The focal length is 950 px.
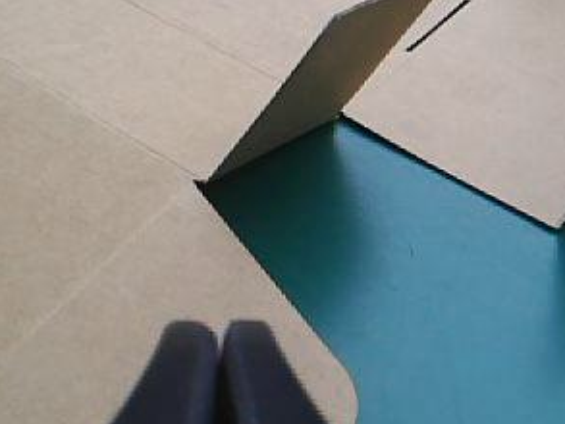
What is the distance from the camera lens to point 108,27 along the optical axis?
44.8 centimetres

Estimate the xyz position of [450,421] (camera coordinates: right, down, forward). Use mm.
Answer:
(53, 67, 318)

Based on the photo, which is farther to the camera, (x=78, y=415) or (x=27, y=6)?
(x=27, y=6)

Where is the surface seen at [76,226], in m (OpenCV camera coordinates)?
(-0.078, 0.006, 0.356)

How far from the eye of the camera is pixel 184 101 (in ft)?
1.368

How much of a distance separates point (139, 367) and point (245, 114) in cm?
14.0

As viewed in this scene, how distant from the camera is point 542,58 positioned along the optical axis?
0.469m

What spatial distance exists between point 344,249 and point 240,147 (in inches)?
2.16

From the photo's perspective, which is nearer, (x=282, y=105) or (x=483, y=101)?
(x=282, y=105)

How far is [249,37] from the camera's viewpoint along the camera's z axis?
1.496 ft

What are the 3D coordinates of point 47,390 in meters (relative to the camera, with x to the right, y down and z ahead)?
(-0.075, 0.057, 0.305)

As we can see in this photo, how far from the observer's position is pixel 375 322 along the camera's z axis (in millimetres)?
341

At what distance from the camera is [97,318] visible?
32.8 cm

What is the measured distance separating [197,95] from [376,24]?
107 millimetres

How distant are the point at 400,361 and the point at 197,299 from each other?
0.072 m

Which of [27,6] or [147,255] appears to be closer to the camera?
[147,255]

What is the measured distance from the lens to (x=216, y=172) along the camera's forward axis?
371mm

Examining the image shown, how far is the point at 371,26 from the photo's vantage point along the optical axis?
0.342m

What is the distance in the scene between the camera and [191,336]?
0.114 metres

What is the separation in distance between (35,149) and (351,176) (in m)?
0.130

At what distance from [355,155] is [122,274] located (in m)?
0.117
